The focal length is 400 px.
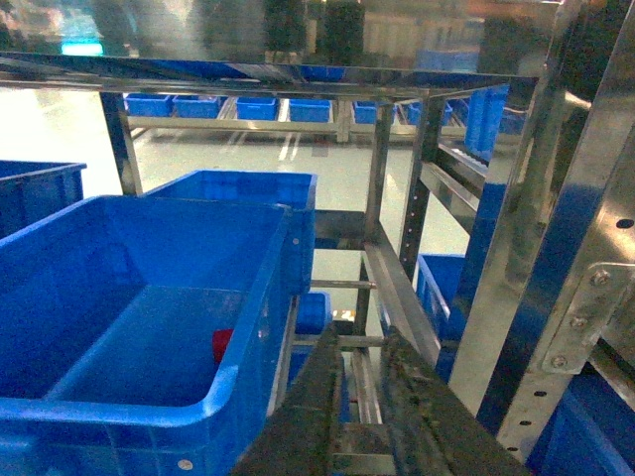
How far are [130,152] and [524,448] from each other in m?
1.048

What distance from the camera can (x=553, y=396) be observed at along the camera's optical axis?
15.64 inches

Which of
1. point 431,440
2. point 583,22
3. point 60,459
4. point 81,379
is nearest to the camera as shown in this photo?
point 431,440

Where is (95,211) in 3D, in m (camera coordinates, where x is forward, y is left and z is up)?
(0.625, 0.358, 0.056)

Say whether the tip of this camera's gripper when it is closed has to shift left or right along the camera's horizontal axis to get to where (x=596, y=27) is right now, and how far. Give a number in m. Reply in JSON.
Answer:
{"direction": "right", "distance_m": 0.135}

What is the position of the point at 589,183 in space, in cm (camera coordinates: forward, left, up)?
(26.6, -18.0, 4.3)

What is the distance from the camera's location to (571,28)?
209 mm

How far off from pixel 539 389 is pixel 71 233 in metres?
0.622

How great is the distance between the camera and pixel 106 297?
2.150ft

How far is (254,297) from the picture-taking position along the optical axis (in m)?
0.379

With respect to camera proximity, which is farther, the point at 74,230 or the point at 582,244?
the point at 74,230

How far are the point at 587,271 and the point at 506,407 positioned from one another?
0.525 ft

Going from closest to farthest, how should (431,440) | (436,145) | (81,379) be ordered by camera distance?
(431,440) → (81,379) → (436,145)

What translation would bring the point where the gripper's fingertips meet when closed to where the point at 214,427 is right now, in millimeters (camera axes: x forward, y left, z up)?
(154, 79, -93)

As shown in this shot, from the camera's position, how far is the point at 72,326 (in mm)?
581

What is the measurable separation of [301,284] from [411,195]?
42.8cm

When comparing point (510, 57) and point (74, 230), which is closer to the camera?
point (510, 57)

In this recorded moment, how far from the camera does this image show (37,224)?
1.679 ft

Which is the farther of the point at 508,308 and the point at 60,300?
the point at 60,300

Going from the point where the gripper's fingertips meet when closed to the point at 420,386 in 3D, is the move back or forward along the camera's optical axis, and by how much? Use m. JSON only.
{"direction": "back", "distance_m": 0.026}

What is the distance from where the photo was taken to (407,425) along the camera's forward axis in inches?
3.05

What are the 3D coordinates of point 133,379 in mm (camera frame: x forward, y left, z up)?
(498, 238, -166)

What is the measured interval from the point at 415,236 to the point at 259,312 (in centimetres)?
76.9

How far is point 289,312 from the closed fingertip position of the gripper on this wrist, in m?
0.589

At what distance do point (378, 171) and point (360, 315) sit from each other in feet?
1.556

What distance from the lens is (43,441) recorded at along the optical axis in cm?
24.6

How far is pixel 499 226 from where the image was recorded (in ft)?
0.934
